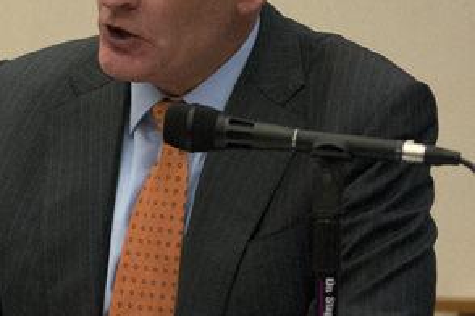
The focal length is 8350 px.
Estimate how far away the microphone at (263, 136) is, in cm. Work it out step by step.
Edge pixels: (164, 116), (474, 170)
Physical span across the line of sight ≈ 29.6 cm
Span in pixels = √((474 - 164)² + (170 - 116)²) = 315 px
Distance from the camera = focal length × physical span / span in pixels = 8350 × 29.6 / 315 = 784.6 cm
